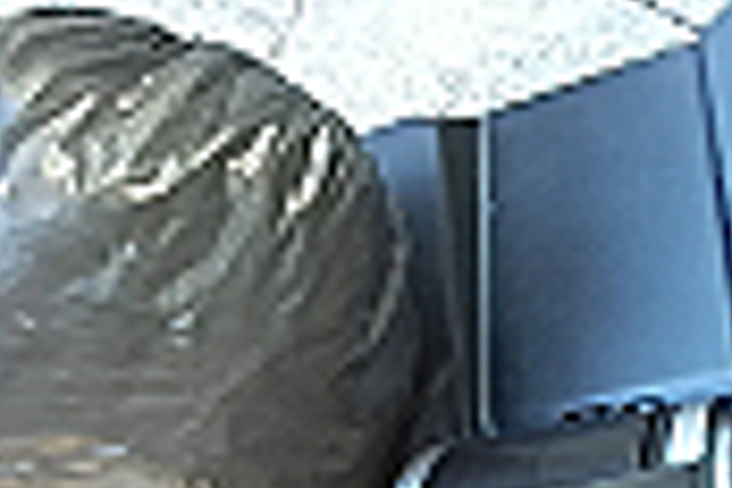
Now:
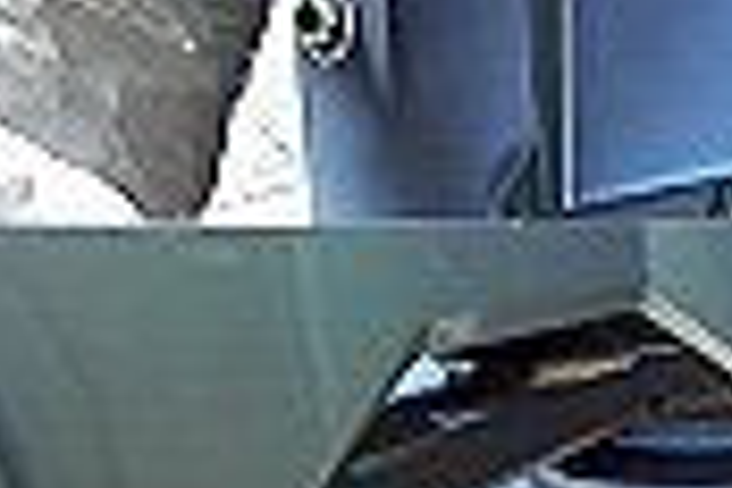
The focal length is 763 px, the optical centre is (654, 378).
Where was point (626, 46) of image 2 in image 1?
[544, 269]
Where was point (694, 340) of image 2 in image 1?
out of view
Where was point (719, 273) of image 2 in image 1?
out of view
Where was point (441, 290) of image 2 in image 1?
out of view
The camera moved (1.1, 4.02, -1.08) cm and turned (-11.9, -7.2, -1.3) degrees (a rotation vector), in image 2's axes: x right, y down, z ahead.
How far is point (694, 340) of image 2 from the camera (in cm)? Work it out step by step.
Match in image 1: out of view, so can't triangulate
Estimated depth ~ 31.0 cm
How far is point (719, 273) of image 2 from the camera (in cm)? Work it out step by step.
Match in image 1: out of view, so can't triangulate
Estimated depth ~ 31.7 cm
